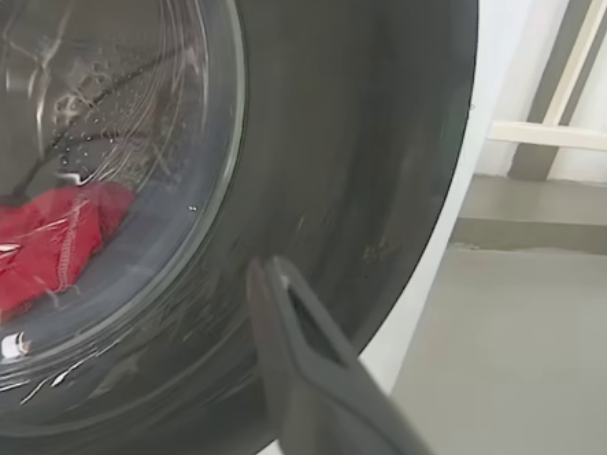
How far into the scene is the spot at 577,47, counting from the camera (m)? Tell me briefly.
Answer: Relative to the camera, the spot at 577,47 sits at a depth of 1.45 m.
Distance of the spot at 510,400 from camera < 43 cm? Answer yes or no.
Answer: no
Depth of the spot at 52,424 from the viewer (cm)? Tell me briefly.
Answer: The spot at 52,424 sits 33 cm from the camera.
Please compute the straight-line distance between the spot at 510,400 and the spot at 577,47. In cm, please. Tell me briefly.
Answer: The estimated distance from the spot at 577,47 to the spot at 510,400 is 80 cm.
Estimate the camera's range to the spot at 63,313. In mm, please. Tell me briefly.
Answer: Along the camera's viewing axis, the spot at 63,313 is 354 mm out.
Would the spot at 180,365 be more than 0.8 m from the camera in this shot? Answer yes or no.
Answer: no
